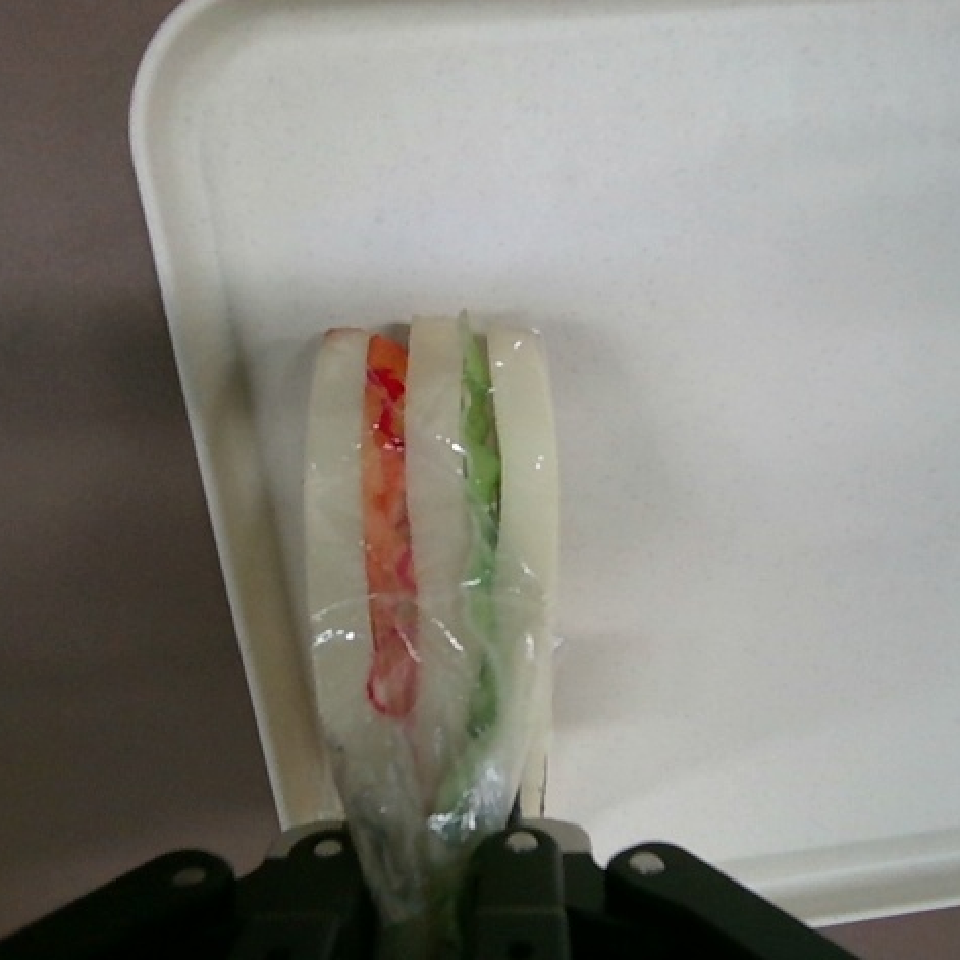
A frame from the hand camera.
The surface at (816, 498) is 0.0 cm above the table.
